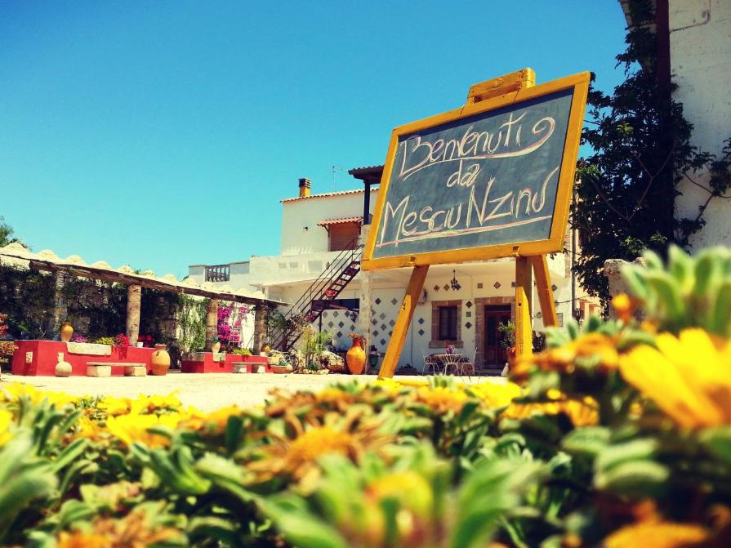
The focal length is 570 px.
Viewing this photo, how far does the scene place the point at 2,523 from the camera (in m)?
0.57

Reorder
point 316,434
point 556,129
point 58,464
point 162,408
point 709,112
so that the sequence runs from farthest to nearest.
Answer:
point 709,112, point 556,129, point 162,408, point 58,464, point 316,434

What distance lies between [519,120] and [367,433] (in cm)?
438

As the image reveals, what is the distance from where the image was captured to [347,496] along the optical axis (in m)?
0.39

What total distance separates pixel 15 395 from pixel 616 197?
32.8 ft

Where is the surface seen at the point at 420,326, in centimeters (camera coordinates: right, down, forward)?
(158, 151, 1651)

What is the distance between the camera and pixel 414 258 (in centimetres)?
482

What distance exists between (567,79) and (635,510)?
4.43m

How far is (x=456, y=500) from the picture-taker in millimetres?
414

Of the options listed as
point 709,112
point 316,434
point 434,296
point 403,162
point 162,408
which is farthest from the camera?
point 434,296

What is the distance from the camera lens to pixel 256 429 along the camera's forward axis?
0.74 m

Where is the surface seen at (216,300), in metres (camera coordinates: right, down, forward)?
(-4.32, 0.75, 16.50)

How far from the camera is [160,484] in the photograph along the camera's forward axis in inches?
30.2

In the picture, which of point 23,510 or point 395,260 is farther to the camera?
point 395,260

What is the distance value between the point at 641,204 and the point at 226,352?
11.2 meters

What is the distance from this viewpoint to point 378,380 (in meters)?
1.56

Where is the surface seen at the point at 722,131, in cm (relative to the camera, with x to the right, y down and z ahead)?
(555, -222, 888)

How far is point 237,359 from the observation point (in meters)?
15.5

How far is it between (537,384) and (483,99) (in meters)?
4.81

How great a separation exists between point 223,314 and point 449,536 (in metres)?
19.2

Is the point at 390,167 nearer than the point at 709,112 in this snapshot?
Yes

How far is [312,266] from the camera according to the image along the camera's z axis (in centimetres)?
1877

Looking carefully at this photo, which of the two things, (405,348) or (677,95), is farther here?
(405,348)
